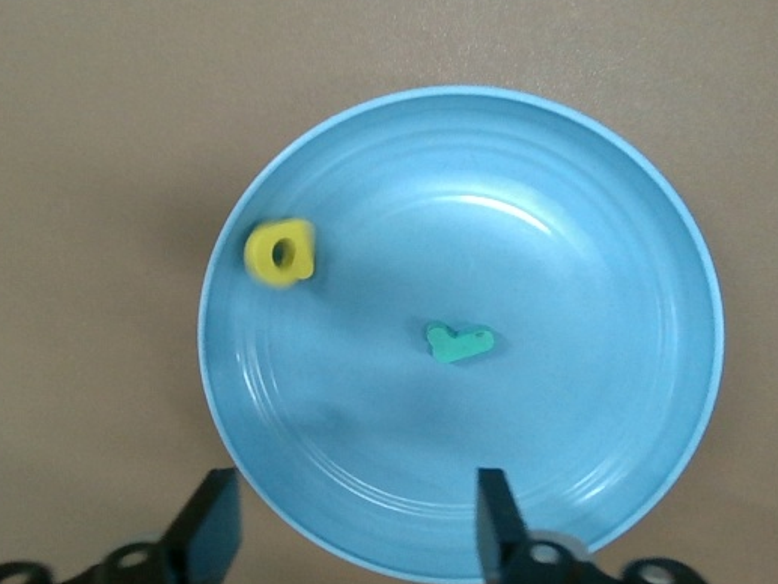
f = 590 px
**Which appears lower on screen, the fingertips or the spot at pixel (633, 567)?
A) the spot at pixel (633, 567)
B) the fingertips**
A) the spot at pixel (633, 567)

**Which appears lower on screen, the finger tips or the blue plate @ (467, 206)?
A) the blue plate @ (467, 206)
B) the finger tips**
B) the finger tips

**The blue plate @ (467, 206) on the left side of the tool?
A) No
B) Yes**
A) No

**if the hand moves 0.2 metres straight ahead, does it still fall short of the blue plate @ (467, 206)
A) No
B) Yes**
A) No

